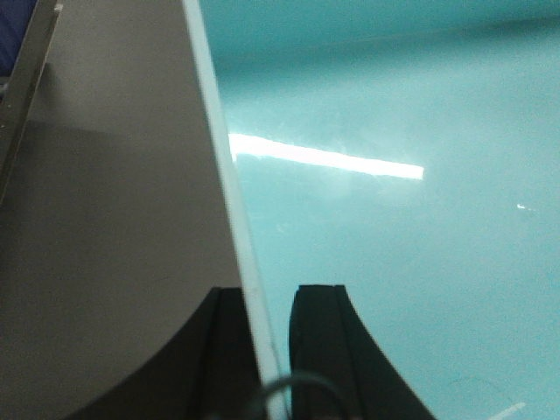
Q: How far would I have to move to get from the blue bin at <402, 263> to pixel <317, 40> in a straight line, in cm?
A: 12.1 cm
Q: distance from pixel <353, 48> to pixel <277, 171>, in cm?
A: 8.1 cm
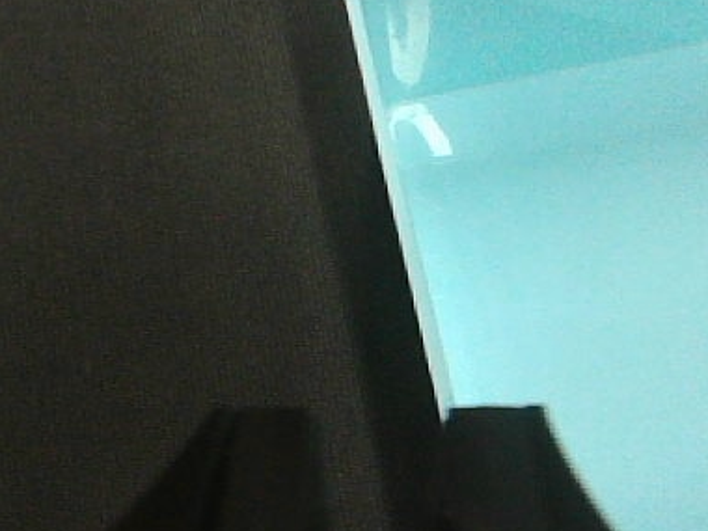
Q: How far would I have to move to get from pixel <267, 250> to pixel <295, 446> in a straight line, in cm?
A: 24.4 cm
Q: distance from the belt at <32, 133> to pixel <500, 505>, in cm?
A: 30.7 cm
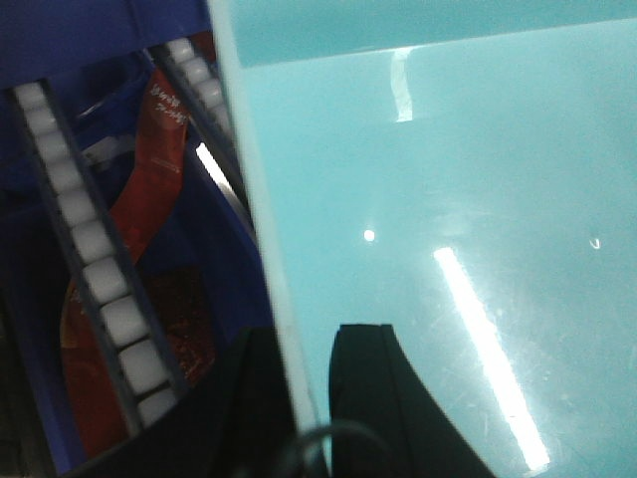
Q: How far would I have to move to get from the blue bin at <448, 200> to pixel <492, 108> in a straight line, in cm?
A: 5.4 cm
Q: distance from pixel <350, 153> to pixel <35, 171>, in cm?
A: 34.8 cm
